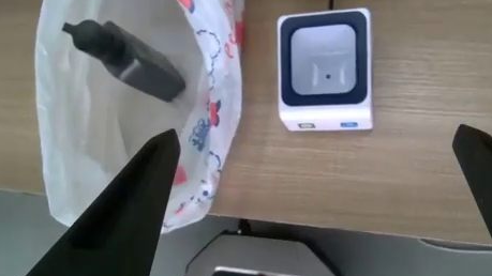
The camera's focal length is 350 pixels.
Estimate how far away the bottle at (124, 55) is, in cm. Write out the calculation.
Actual size ≈ 13.3 cm
Edges: (75, 24), (180, 92)
Apparent size = √((180 − 75)² + (92 − 24)²) = 125 px
Distance = focal length × actual size / apparent size = 350 × 13.3 / 125 = 37.2 cm
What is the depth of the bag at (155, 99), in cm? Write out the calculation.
Actual size ≈ 21.2 cm
Edges: (36, 99), (240, 99)
Apparent size = 240 − 36 = 204 px
Distance = focal length × actual size / apparent size = 350 × 21.2 / 204 = 36.4 cm
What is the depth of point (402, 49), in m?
0.387
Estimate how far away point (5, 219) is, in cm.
139.4
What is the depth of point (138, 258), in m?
0.087
